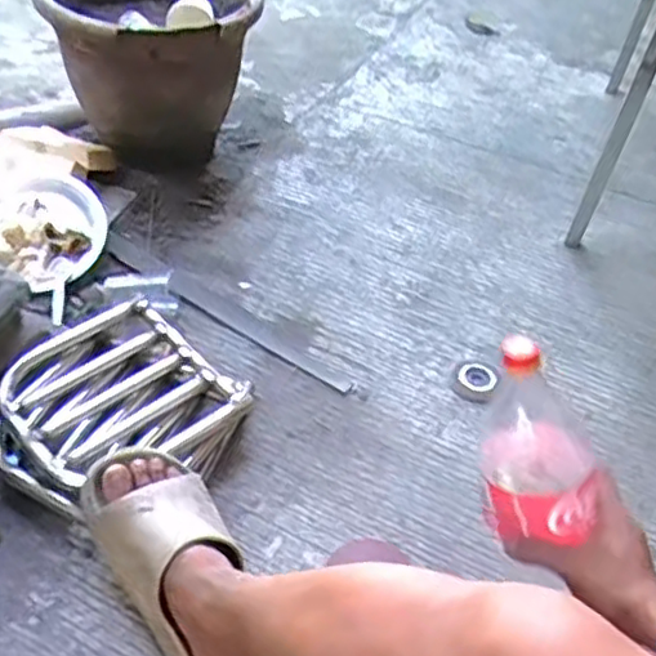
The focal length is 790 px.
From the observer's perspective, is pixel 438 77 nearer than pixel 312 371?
No

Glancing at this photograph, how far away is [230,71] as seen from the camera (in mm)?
1278

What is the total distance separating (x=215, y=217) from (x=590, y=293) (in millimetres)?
624

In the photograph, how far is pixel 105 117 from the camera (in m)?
1.301

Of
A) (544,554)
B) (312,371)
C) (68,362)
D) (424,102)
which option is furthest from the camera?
(424,102)

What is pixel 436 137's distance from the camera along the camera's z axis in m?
1.553

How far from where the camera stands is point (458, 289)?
123.5 cm

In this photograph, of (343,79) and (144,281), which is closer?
(144,281)

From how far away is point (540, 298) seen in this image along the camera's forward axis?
1.242 meters

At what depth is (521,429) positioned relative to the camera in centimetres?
72.1

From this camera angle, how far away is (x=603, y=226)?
136.5 cm

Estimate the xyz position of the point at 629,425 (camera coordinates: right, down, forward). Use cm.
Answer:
(40.9, 13.3, 106.3)

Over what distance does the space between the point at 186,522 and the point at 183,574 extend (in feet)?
0.229

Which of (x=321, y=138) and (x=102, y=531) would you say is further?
(x=321, y=138)

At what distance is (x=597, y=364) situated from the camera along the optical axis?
114.1 centimetres

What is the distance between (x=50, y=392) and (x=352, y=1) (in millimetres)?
1387

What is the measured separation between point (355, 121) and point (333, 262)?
17.50 inches

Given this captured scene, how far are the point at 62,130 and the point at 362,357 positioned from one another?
2.380 feet

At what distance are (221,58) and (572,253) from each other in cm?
66.4

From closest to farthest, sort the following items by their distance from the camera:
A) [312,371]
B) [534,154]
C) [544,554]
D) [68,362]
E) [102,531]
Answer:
1. [544,554]
2. [102,531]
3. [68,362]
4. [312,371]
5. [534,154]

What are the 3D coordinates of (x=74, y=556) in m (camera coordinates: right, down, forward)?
(-0.283, 0.254, 0.881)

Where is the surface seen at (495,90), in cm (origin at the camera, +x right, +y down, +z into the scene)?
(35.6, -50.4, 166.5)

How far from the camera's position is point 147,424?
971mm
